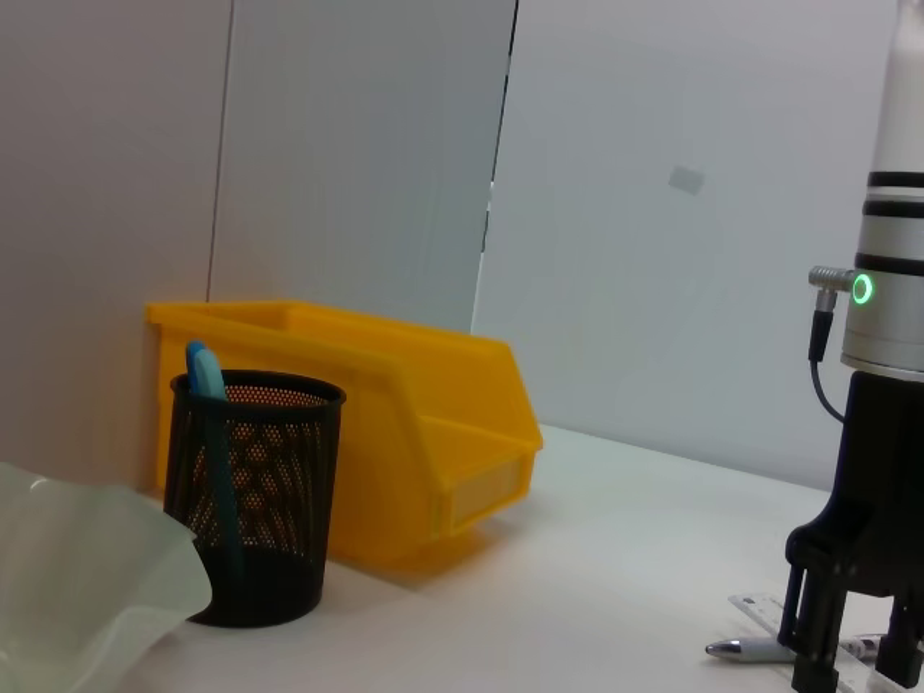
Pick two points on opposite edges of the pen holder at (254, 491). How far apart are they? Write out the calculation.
True size ≈ 13.0 cm
Edge pixels: (229, 626), (260, 371)
Size in pixels = √((260 − 229)² + (626 − 371)²) = 257 px
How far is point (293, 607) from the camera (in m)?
0.419
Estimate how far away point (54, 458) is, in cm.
50.0
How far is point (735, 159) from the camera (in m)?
0.831
